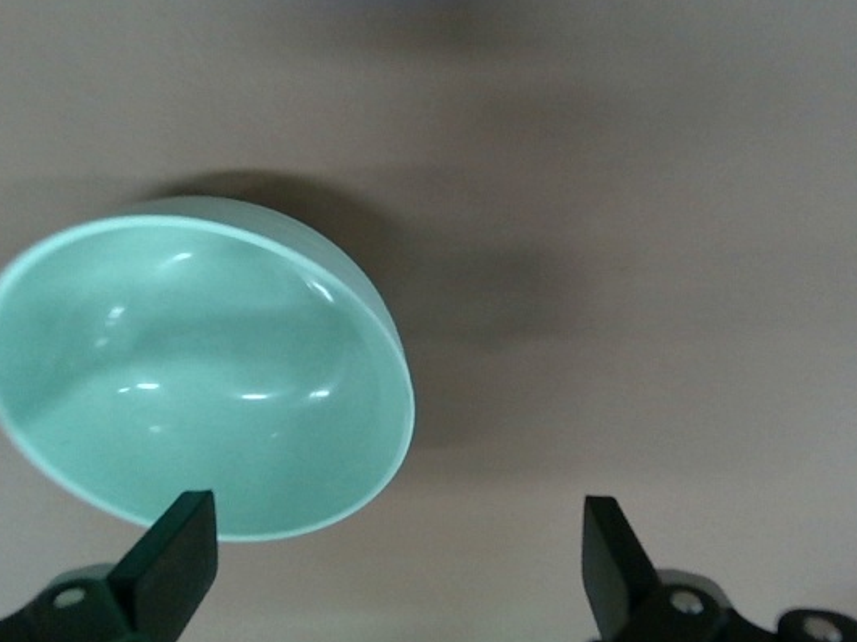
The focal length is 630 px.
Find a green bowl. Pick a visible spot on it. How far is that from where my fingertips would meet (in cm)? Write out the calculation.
Where the fingertips would meet: pixel (405, 508), depth ≈ 16.4 cm
Green bowl: pixel (178, 344), depth ≈ 24.3 cm
Ahead = object depth - fingertip depth = 24.3 - 16.4 = 7.9 cm
Right of the fingertips ≈ -9.4 cm
Down from the fingertips ≈ -3.5 cm
Distance = √(ahead² + right² + down²) = √(7.9² + (-9.4)² + (-3.5)²) = 12.8 cm
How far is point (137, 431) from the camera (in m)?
0.242
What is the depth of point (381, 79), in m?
0.200
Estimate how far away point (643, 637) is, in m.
0.094
